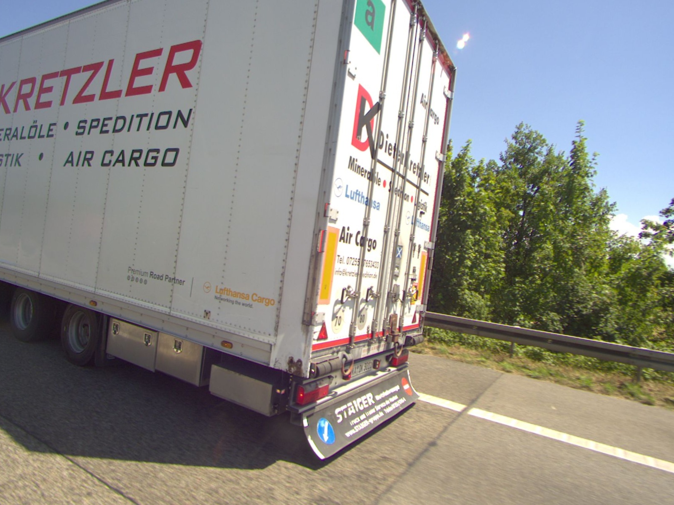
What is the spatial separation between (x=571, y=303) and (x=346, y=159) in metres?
9.82

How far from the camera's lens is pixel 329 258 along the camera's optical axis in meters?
2.92

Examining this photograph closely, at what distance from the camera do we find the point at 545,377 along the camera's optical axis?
7267 mm

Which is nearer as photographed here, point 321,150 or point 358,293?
point 358,293

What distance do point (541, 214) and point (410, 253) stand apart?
12183 mm

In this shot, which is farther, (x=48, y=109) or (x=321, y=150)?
(x=48, y=109)

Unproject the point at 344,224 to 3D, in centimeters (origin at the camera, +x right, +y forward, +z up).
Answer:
(5, 287, 18)

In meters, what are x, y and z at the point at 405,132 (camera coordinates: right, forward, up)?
(0.44, 2.70, 0.74)

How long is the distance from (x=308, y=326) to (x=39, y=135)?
4.43 metres

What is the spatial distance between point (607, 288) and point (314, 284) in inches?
421

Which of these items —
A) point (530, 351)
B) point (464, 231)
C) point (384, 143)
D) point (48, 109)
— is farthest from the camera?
point (530, 351)

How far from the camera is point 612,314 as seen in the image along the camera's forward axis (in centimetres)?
1015

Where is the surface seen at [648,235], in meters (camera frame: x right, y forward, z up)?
(10.41, 14.34, 0.55)

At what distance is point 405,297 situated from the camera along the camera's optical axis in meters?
2.63

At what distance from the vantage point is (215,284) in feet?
11.2

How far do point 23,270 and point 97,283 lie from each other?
1.57 metres

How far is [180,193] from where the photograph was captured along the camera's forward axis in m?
3.69

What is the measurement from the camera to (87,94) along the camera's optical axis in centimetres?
454

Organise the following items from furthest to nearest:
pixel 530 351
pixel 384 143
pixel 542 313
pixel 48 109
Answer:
pixel 542 313
pixel 530 351
pixel 48 109
pixel 384 143

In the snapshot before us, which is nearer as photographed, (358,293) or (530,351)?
(358,293)

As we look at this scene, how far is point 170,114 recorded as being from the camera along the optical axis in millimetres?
3758

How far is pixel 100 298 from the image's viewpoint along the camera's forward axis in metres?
4.17

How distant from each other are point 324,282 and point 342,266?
7.0 inches
